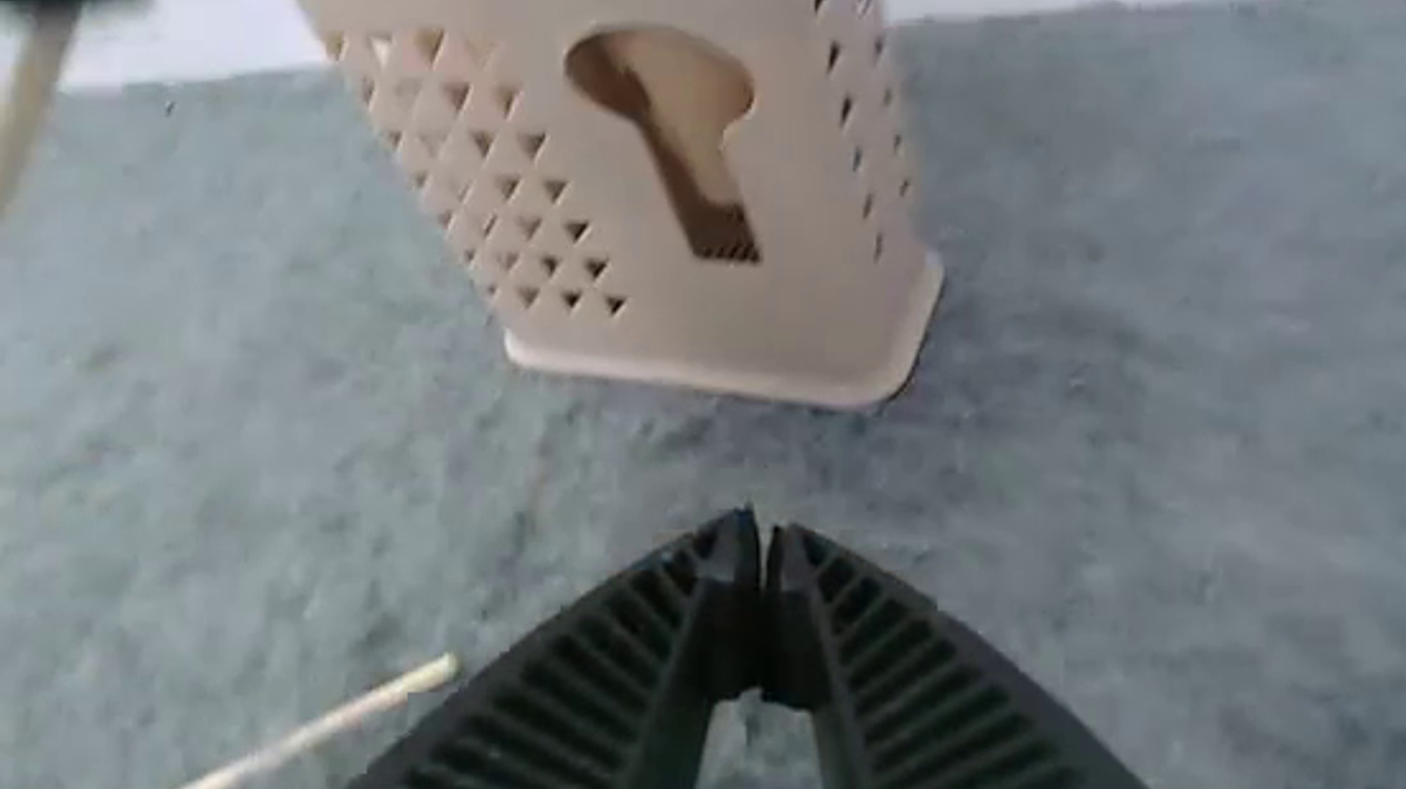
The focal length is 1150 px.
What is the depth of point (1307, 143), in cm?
33.0
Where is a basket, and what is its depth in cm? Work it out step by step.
Pixel: (635, 148)
Edges: (395, 158), (894, 64)
Size in the image = √((894 − 395)² + (158 − 64)²) = 508 px
Actual size ≈ 14.0 cm
Depth = focal length × actual size / size in the image = 1150 × 14.0 / 508 = 31.7 cm
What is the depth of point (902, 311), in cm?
32.5
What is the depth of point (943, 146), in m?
0.373
